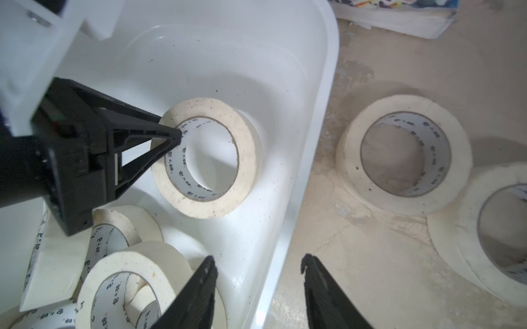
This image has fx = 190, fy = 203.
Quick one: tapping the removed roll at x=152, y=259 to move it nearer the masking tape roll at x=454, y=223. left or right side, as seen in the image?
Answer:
left
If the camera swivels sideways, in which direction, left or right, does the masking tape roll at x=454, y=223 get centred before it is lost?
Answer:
right
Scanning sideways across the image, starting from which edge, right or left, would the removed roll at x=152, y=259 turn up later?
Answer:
right
